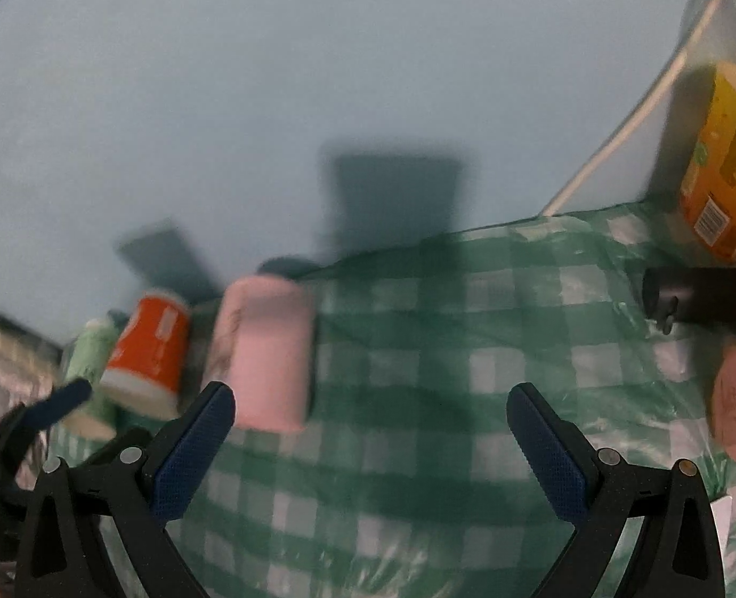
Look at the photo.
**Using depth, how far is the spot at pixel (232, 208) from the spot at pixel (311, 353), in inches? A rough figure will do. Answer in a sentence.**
I'd say 5 inches.

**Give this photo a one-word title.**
Tabletop

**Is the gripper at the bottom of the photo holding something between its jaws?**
No, it's empty.

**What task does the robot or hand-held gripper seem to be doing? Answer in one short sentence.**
The open gripper seems to be moving over a table to pick up or place an item.

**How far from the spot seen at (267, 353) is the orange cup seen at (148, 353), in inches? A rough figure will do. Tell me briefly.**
Best guess: 5 inches.

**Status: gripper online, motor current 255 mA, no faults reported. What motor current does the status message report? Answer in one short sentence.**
The reported motor current is 255 mA.

